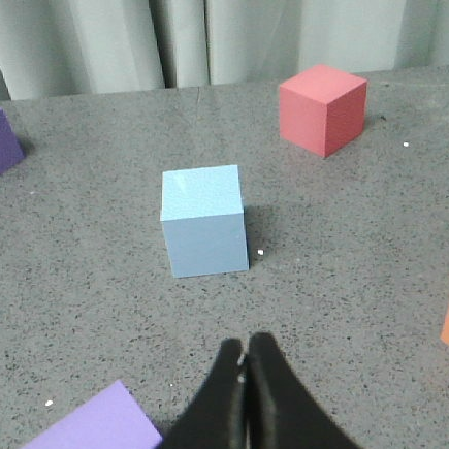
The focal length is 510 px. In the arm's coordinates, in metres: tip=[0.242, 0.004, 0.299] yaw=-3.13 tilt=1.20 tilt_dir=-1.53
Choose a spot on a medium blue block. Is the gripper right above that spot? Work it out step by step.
Medium blue block: pixel (201, 217)
Where the gripper would land: below the image
Error right in the image ≈ -0.047 m
Error up in the image ≈ 0.214 m
Image right, in the arm's axes = (cos(yaw), sin(yaw)) = (cos(-3.13), sin(-3.13)) = (-1.000, -0.012)
Image up, in the arm's axes = (-sin(yaw), cos(yaw)) = (0.012, -1.000)
Move = error right × image right + error up × image up = -0.047 × (-1.000, -0.012) + 0.214 × (0.012, -1.000) = (0.050, -0.213) m
New position = tip + move = (0.242, 0.004) + (0.050, -0.213) = (0.292, -0.209) m
Length of the move = √(0.050² + (-0.213)²) = 0.219 m
Lined up (within 0.02 m)? 0.219 ≥ 0.02, so no
